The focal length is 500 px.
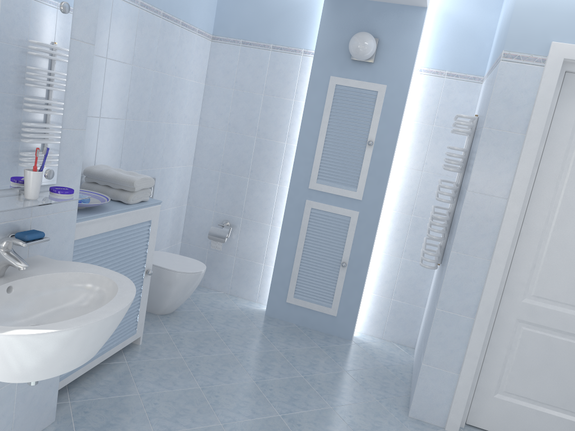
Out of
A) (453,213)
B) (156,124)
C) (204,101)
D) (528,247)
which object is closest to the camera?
(528,247)

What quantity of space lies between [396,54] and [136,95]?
68.6 inches

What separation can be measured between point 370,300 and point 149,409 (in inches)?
76.4

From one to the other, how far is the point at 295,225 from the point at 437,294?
1.22m

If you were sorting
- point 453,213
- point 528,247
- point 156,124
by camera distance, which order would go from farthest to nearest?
point 156,124 > point 453,213 > point 528,247

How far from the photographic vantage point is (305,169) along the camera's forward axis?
366cm

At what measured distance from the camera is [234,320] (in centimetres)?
370

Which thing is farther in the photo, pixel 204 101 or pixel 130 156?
pixel 204 101

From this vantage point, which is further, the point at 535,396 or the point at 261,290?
the point at 261,290

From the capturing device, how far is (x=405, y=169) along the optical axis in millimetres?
3651

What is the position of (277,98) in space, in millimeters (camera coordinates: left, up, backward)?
(76, 905, -3849)

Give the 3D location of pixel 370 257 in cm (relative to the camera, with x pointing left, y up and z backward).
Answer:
(-60, -31, -361)

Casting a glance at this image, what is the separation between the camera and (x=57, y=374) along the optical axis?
59.7 inches

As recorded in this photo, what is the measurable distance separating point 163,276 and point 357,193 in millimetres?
1482

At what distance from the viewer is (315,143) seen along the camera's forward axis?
3613 mm

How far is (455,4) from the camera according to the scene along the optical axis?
3.41 m

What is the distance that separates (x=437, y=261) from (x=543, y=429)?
1.08 metres

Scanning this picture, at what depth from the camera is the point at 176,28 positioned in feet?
11.2

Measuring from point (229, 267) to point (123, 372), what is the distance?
153 centimetres

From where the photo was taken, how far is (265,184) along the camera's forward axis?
3.97 meters

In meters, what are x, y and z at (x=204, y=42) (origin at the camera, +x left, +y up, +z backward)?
(0.64, 1.33, -3.83)

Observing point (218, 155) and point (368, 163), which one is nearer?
point (368, 163)

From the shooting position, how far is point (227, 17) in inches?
153
